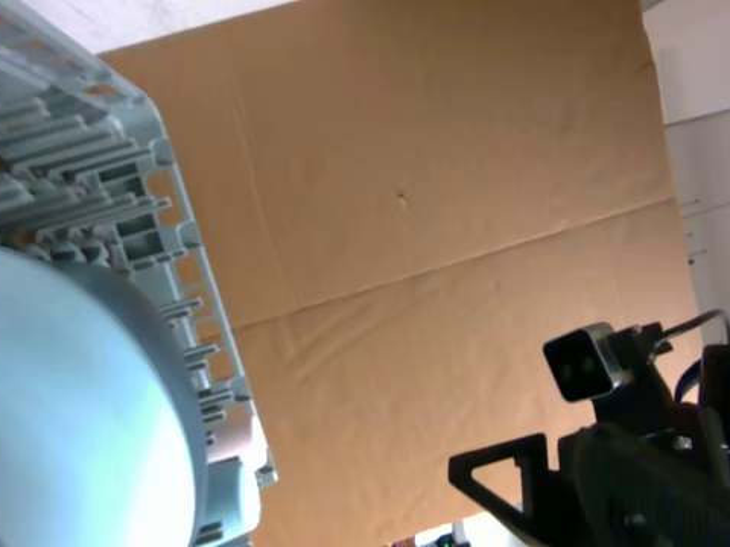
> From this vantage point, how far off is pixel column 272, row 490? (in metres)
Around 0.751 metres.
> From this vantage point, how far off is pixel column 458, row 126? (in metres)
Around 0.706 metres.
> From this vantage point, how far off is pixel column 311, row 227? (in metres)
Around 0.704 metres.
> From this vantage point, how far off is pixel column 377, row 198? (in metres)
Around 0.708 metres.
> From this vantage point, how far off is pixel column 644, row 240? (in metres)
Around 0.756 metres.
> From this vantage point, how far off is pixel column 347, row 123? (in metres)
Around 0.690 metres.
